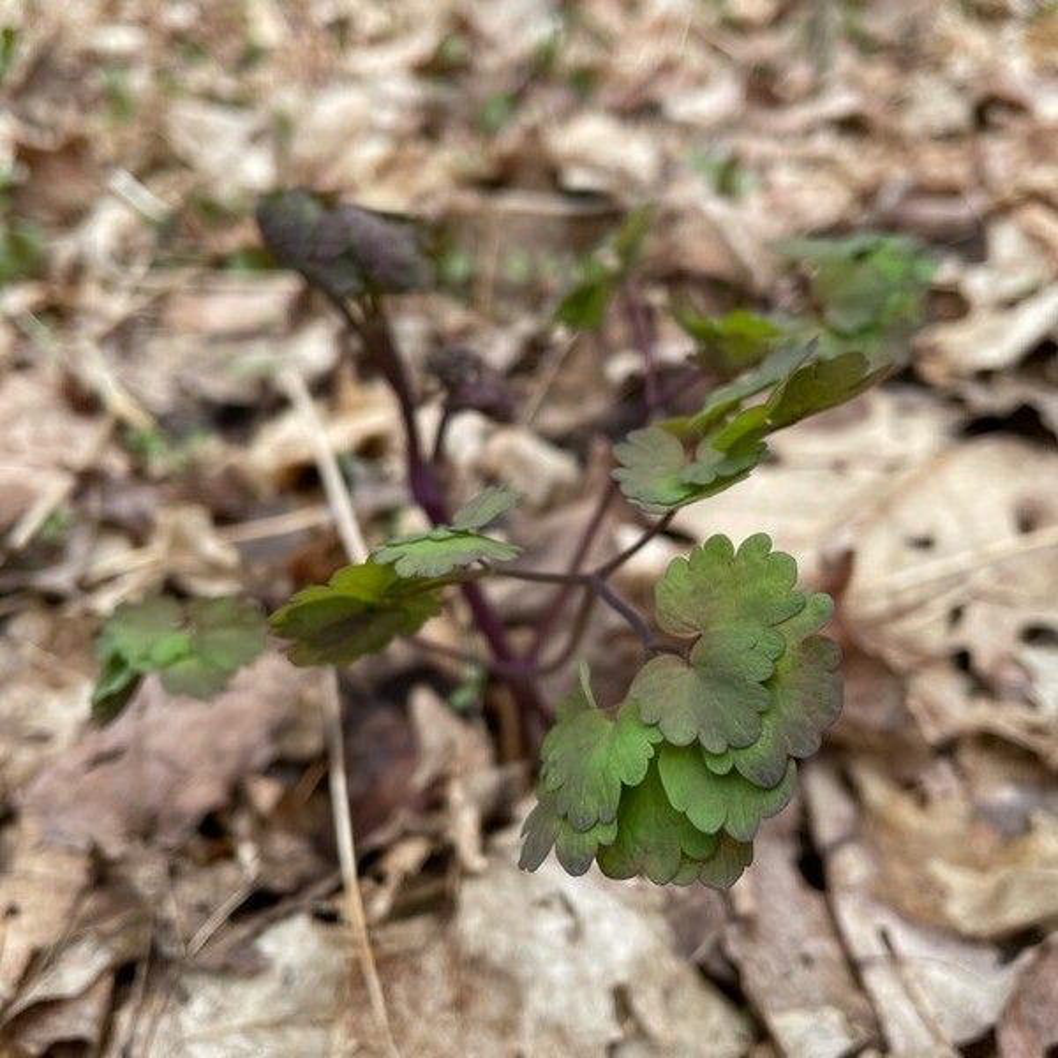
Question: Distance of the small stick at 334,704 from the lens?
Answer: around 0.325 m

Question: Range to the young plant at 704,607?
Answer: around 0.236 m

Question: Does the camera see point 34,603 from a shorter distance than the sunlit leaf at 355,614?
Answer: no

